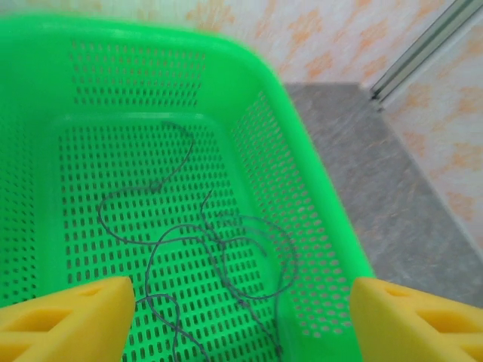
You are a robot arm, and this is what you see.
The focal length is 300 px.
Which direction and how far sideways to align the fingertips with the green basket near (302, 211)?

Right 2.2 inches.

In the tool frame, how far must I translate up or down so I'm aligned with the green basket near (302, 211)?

Down 2.9 inches.

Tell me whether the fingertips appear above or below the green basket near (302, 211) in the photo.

Below.

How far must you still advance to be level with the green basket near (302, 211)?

Approximately 6.6 inches.

